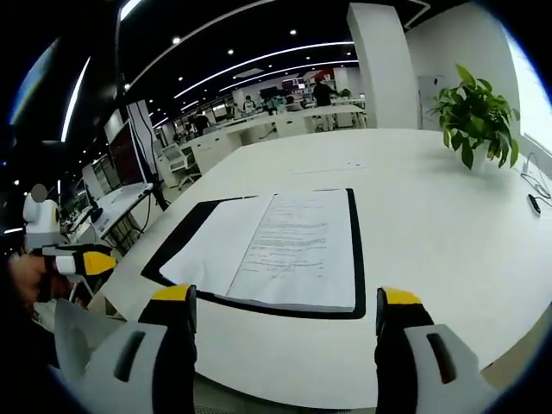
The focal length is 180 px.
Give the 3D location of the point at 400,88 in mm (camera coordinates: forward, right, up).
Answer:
(1763, 1704, 1788)

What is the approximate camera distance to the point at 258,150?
3.194 feet

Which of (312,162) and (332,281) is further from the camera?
(312,162)

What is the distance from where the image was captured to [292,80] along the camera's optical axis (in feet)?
13.310

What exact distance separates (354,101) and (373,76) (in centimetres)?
252.6

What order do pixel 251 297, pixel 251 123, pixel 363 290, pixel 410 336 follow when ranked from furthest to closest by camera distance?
1. pixel 251 123
2. pixel 251 297
3. pixel 363 290
4. pixel 410 336

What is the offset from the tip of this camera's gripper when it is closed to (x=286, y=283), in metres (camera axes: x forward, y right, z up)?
(0.120, 0.002, -0.040)

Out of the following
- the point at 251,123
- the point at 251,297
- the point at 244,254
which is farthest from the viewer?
the point at 251,123

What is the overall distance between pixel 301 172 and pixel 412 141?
58.7cm

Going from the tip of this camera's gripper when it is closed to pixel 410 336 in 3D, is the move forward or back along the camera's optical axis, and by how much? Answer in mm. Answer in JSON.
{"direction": "back", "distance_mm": 76}

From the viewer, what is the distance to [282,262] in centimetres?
28.1

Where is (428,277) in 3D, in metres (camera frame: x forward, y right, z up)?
(0.191, 0.213, -0.096)

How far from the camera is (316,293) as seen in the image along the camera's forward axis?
8.66 inches

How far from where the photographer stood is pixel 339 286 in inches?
8.64

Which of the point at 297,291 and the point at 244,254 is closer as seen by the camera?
the point at 297,291

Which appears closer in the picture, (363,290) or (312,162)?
(363,290)

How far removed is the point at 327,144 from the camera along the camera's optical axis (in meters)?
0.793

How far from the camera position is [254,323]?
0.698 feet

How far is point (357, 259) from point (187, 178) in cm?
339.3

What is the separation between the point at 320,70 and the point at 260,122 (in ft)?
15.420

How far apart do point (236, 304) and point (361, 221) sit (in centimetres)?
26.8

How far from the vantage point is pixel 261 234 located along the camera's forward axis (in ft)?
1.157

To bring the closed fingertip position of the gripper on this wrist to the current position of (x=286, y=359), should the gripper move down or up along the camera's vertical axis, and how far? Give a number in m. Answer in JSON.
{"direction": "down", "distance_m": 0.112}

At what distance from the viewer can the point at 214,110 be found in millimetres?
5215

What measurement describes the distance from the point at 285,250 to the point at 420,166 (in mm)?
511

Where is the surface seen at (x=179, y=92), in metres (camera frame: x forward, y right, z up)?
(4.213, -3.297, 3.817)

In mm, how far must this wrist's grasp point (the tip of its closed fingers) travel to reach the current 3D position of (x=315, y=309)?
111
